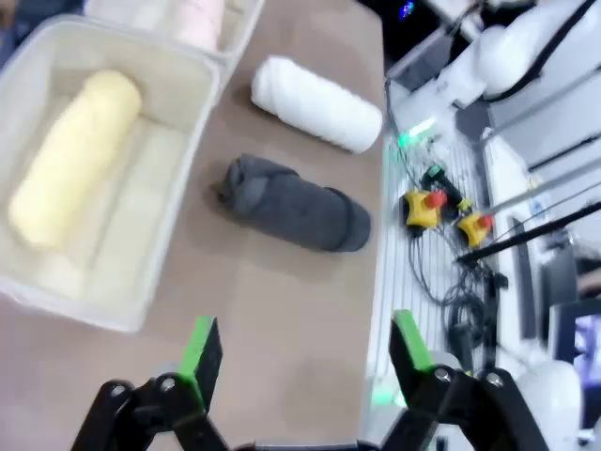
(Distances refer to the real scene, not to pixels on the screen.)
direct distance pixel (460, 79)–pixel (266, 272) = 0.681 metres
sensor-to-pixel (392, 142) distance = 0.873 metres
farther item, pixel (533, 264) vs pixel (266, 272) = Pixel (533, 264)
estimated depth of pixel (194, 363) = 0.107 metres
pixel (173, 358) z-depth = 0.346 metres
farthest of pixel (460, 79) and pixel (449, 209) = Pixel (449, 209)
